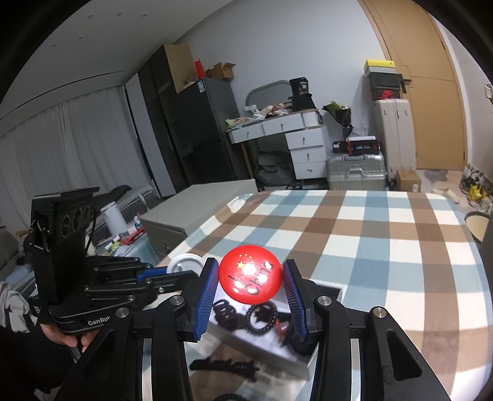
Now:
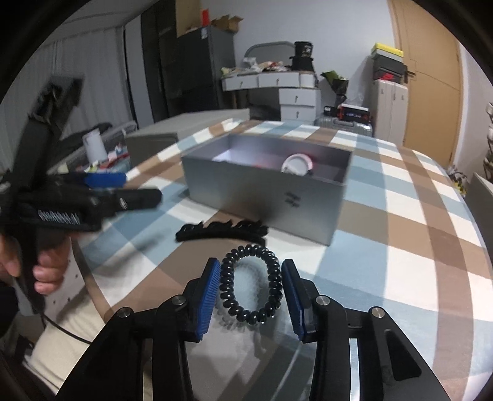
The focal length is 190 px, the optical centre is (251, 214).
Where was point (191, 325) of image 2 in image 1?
on the gripper
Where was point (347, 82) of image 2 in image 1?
[349, 110]
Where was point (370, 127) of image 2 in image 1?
[381, 155]
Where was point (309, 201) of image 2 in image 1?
[284, 363]
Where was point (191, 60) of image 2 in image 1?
[195, 116]
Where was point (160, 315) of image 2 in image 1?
on the gripper
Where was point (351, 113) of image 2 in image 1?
[360, 146]
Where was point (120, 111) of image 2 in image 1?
[137, 170]
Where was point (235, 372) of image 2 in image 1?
out of view
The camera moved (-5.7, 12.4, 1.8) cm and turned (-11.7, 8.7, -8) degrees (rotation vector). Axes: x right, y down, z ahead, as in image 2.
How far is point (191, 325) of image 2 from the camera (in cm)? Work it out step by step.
In image 1: it moves with the camera, so can't triangulate
Depth by eye: about 6.5 cm
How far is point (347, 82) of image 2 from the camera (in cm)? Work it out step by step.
In image 1: (349, 110)
Lens distortion: too large to triangulate
Depth by eye: about 131.4 cm
